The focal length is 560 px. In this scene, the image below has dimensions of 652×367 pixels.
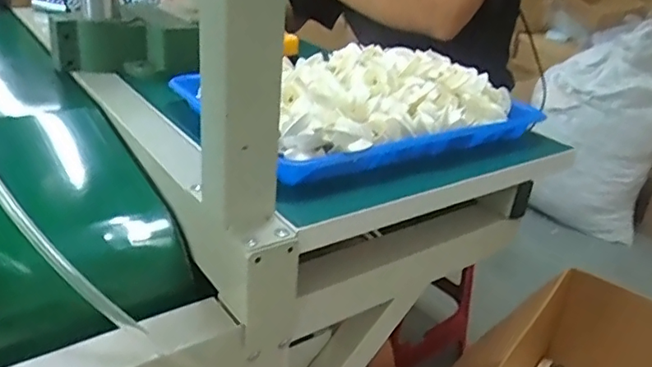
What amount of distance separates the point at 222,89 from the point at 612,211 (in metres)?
1.88

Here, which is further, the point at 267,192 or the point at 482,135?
the point at 482,135

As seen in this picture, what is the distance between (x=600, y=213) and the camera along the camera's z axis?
1.90m

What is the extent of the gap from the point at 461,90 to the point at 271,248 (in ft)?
1.04

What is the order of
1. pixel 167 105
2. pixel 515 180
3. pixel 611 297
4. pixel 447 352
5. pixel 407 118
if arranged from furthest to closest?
1. pixel 447 352
2. pixel 611 297
3. pixel 167 105
4. pixel 515 180
5. pixel 407 118

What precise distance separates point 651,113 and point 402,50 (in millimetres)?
1458

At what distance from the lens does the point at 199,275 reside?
0.44 meters

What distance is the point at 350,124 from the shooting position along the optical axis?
17.92 inches

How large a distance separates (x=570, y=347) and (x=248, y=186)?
3.355 ft

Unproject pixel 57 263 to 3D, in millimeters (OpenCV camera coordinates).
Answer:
(-171, 51, 355)

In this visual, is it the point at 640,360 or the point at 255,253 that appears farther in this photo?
the point at 640,360

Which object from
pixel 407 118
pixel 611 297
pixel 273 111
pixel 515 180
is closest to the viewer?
pixel 273 111

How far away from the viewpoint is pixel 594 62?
2.14 meters

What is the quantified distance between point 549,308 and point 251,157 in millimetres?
902

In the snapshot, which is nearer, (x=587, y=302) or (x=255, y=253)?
(x=255, y=253)

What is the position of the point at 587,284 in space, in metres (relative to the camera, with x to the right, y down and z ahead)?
(0.486, 0.187, 1.031)

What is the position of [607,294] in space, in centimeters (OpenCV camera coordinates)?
(52.2, 20.5, 103.1)

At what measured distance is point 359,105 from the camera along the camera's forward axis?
1.645ft

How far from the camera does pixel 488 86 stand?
1.989ft

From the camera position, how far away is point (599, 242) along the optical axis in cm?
193.5

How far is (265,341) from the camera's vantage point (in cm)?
40.4

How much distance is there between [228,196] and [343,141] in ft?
0.37

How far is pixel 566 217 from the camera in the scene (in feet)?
6.30
